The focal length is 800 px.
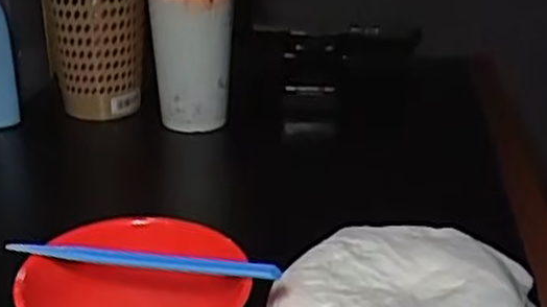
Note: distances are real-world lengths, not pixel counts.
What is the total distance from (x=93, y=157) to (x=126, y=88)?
2.74 inches

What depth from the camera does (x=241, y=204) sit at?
738 millimetres

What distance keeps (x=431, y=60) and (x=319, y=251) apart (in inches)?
18.31

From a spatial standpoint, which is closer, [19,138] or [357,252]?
[357,252]

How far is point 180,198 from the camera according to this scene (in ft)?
2.37

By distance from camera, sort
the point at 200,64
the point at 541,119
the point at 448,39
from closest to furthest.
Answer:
the point at 200,64 → the point at 448,39 → the point at 541,119

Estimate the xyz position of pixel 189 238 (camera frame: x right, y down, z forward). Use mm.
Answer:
(-45, 45, 426)

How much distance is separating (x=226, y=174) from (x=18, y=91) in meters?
0.19

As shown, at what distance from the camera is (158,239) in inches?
16.91

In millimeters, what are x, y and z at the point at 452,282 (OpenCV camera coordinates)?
(87, 63, 403)

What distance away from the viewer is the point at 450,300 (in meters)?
0.38

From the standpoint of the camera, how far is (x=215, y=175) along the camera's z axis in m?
0.71

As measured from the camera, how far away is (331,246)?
0.43 metres

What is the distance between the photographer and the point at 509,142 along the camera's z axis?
40.66 inches

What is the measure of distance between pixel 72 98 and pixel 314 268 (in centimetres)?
34.8

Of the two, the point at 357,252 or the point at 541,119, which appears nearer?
the point at 357,252

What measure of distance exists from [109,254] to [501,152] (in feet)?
2.45

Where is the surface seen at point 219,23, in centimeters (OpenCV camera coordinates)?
(-4.3, -10.4, 64.0)

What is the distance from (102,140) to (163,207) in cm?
8.5

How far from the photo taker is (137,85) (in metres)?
0.70

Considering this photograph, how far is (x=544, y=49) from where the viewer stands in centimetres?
94.3

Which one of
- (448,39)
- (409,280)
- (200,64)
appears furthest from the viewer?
(448,39)

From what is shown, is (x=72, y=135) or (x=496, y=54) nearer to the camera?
(x=72, y=135)
